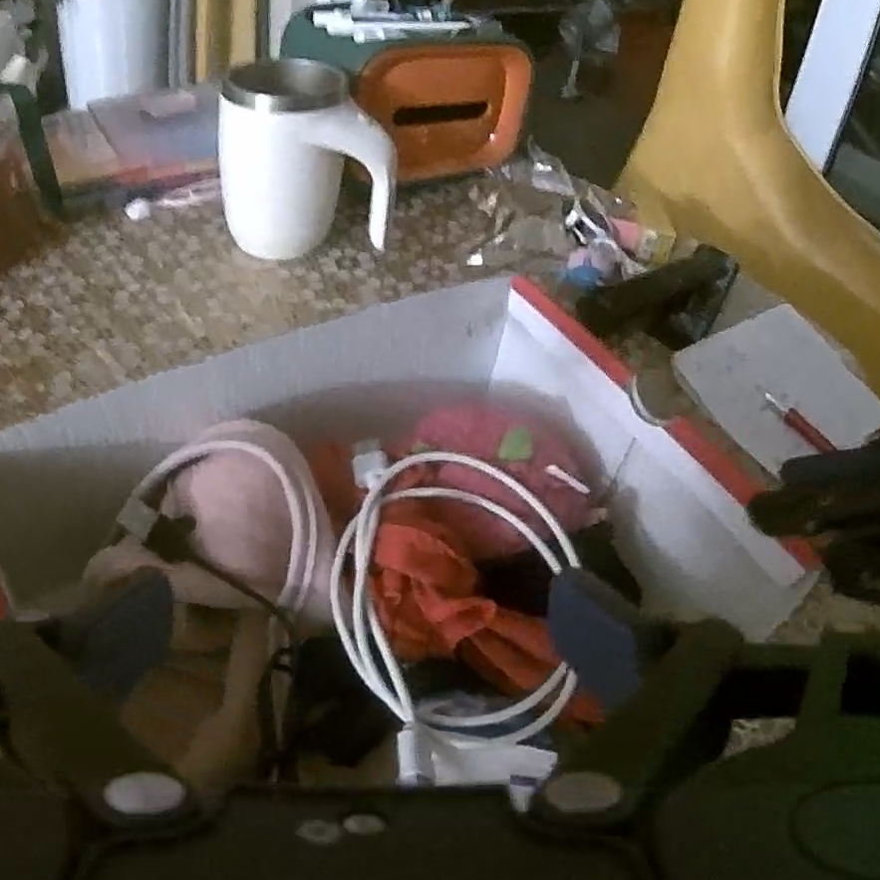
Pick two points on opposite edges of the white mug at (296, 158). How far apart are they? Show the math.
Real span: about 12.5 cm
Edges: (219, 163), (396, 153)
Apparent span = sqrt((396 - 219)^2 + (163 - 153)^2) = 177 px
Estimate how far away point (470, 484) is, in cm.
31.1
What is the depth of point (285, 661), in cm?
27.6
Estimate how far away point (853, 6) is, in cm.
82.3
